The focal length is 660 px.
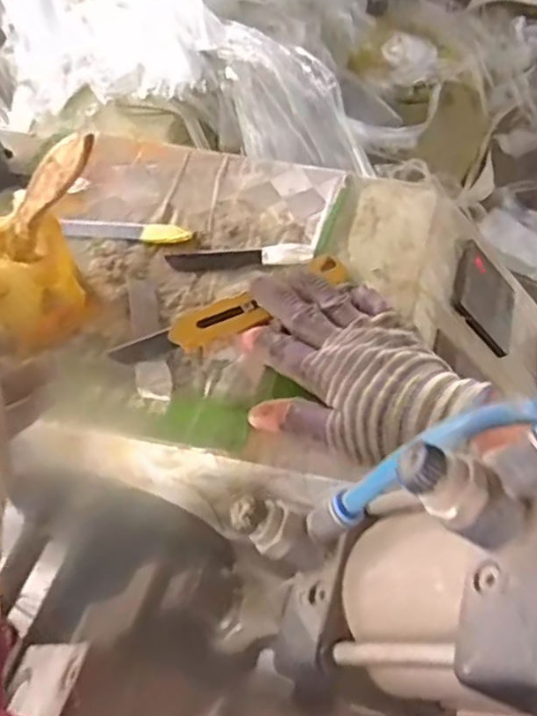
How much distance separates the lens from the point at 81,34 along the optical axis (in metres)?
1.803

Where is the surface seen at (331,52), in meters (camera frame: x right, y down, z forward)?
(0.192, -0.912, 1.949)

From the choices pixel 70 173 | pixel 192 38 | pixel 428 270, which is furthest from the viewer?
pixel 192 38

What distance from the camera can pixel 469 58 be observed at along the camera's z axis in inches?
78.03

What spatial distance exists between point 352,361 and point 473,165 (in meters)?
1.707

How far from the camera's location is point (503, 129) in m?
2.065

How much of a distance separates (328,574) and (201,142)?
1.713 m

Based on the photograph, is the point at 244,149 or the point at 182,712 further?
the point at 244,149

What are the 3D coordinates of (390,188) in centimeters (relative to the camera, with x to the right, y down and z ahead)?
(10.2, -14.0, 53.5)

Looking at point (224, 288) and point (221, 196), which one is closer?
point (224, 288)

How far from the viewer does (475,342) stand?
0.503m

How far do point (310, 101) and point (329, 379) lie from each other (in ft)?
5.272

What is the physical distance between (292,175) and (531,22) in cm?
215.7

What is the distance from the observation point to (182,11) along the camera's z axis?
1.664 metres

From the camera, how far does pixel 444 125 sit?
1.813 meters

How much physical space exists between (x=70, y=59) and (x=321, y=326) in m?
1.683

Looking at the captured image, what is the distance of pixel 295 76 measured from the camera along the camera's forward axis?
1.810m

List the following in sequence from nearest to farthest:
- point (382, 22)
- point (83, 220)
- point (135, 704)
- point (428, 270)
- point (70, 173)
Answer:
point (135, 704)
point (70, 173)
point (428, 270)
point (83, 220)
point (382, 22)

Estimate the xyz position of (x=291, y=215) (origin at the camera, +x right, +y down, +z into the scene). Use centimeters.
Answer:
(2.0, -11.3, 52.5)

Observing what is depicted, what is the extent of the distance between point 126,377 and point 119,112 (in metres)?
1.545

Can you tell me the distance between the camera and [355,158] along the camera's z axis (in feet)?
5.866

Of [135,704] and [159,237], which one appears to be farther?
[159,237]

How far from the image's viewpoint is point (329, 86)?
1804mm
